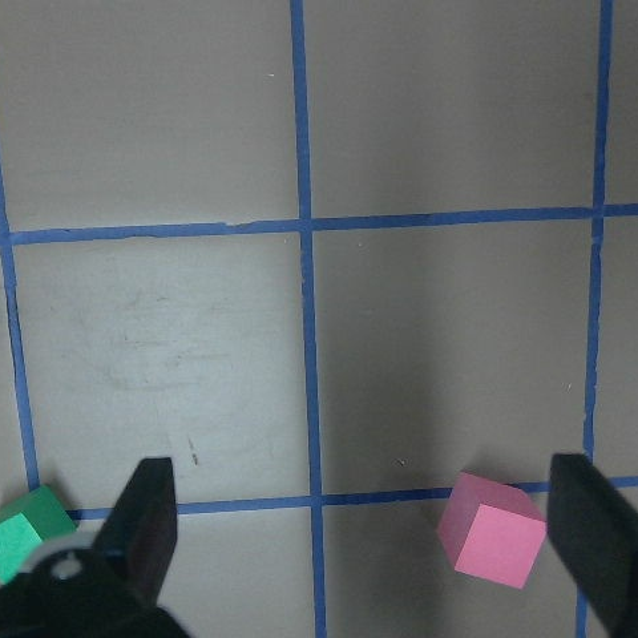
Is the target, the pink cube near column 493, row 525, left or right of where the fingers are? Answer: Right
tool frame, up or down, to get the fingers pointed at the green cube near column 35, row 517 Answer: Down
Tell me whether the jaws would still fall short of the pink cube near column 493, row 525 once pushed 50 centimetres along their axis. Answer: No
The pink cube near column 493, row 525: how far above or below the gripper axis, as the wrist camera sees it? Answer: Down: 19.4 centimetres
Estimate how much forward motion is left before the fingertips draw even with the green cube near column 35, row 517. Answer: Approximately 30.6 centimetres
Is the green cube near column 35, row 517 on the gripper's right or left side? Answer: Left
